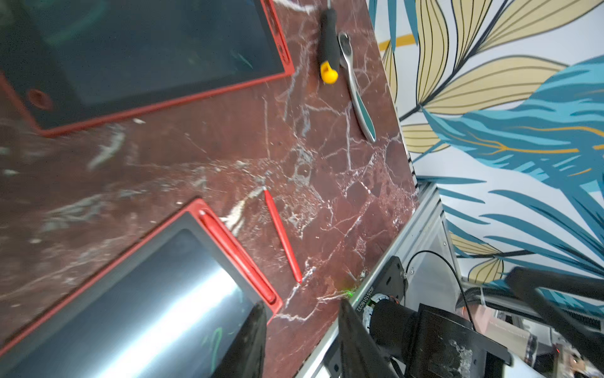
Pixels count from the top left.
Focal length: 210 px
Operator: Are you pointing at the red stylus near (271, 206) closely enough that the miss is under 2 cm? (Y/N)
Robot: N
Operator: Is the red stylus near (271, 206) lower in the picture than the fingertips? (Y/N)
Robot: N.
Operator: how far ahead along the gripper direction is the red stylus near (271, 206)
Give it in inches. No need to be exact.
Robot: About 6 in, forward only.
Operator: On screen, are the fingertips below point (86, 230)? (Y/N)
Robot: Y.
